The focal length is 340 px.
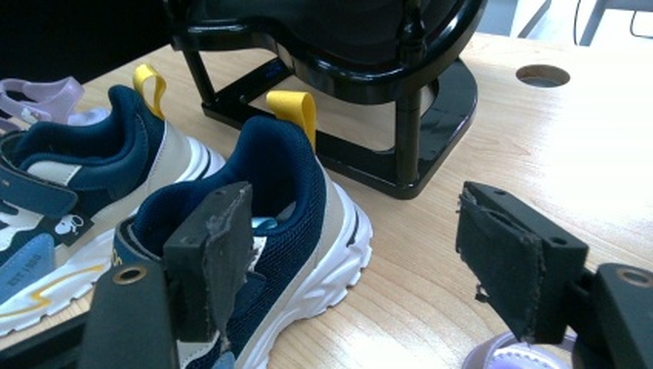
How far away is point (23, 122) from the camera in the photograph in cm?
34.1

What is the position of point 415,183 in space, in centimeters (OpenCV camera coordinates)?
(6.7, 0.0, 25.1)

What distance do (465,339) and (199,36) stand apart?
29.1 centimetres

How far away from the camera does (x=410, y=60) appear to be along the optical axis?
18.5cm

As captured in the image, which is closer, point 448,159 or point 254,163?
point 254,163

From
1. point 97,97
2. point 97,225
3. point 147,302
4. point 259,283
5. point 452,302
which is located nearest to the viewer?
point 147,302

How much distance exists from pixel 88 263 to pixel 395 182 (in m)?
0.23

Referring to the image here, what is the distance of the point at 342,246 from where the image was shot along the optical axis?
194 millimetres

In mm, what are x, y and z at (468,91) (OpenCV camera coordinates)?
(140, -91, 327)

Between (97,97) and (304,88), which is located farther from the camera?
(97,97)

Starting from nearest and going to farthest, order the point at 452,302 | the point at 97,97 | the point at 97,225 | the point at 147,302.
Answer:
the point at 147,302, the point at 452,302, the point at 97,225, the point at 97,97

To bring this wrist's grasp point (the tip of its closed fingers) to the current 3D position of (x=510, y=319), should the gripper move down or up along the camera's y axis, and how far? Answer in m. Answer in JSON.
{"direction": "down", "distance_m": 0.024}

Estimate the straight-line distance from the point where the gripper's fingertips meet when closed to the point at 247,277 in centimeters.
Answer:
5.7

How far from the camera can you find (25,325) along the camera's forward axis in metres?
0.22

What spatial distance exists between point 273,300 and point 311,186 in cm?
5.6

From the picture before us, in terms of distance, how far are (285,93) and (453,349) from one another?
0.527 feet

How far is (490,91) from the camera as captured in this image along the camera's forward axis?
34.3 cm

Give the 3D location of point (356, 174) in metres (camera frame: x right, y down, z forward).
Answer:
(0.025, -0.008, 0.275)

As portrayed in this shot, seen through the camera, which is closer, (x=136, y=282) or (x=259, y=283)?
(x=136, y=282)

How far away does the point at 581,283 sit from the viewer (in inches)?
2.67

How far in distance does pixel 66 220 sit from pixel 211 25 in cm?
17.8

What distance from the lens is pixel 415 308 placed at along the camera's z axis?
0.20 meters

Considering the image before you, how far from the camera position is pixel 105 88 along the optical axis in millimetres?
481

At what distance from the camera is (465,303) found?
0.19 meters

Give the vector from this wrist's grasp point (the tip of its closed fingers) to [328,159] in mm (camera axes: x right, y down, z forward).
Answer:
(-6, -28, 178)

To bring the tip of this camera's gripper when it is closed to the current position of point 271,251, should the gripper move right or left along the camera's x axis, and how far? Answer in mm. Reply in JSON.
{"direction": "left", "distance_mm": 32}
